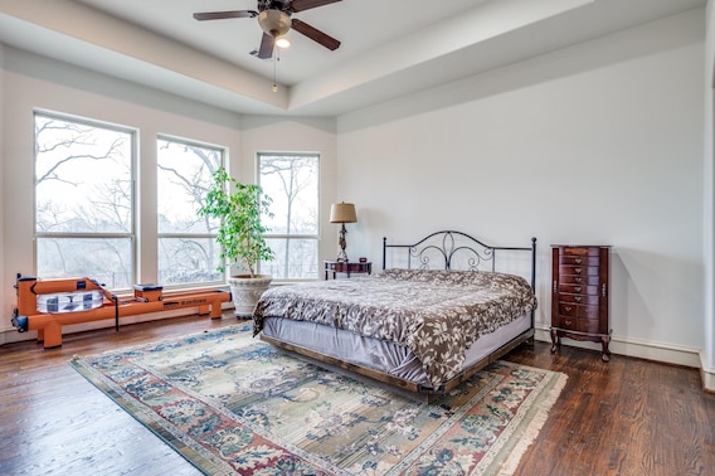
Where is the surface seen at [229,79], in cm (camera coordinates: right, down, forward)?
(-170, -209, 491)

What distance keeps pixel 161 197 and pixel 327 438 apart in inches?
170

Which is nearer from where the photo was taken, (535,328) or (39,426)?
(39,426)

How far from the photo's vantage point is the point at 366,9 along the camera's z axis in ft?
12.3

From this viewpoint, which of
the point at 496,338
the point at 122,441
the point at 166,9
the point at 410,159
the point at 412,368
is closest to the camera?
the point at 122,441

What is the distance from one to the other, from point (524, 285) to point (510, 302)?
0.57 meters

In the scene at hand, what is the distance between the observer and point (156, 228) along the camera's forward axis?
4.92 meters

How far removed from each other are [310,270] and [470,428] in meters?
4.13

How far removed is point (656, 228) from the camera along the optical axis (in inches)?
134

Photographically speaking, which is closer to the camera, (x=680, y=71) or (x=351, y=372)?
(x=351, y=372)

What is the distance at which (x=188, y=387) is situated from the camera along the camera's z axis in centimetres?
265

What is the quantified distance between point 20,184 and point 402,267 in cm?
450

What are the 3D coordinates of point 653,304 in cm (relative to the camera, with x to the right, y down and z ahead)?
(268, 60, 340)

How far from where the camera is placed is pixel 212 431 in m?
2.05

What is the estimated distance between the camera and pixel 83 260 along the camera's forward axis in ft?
14.2

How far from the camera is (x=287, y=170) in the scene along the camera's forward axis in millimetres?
5992

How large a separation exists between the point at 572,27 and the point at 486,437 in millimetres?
3612

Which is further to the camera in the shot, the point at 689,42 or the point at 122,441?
the point at 689,42

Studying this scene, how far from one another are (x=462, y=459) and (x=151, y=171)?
4.90m

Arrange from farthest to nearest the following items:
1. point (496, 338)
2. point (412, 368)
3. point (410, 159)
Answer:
point (410, 159) > point (496, 338) > point (412, 368)

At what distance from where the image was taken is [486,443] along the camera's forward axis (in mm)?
1969

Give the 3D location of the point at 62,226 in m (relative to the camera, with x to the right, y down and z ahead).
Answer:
(-3.43, -0.13, 4.19)

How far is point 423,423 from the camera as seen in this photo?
2183mm
